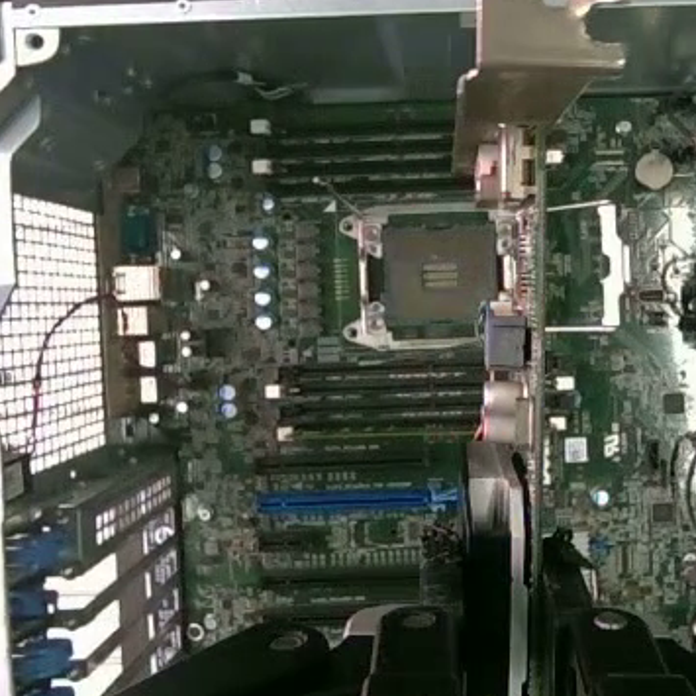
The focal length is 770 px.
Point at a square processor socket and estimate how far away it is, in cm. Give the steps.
Pixel: (438, 269)
Edges: (382, 276), (496, 274)
Apparent size = sqrt((496 - 382)^2 + (276 - 274)^2) = 114 px
Real size ≈ 5.9 cm
Distance from the camera = focal length * real size / apparent size = 770 * 5.9 / 114 = 39.9 cm
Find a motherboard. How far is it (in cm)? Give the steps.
Pixel: (312, 267)
Edges: (125, 376), (694, 359)
Apparent size = sqrt((694 - 125)^2 + (376 - 359)^2) = 569 px
Real size ≈ 29.4 cm
Distance from the camera = focal length * real size / apparent size = 770 * 29.4 / 569 = 39.8 cm
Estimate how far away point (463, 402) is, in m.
0.406
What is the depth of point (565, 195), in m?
0.404
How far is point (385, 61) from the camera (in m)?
0.335
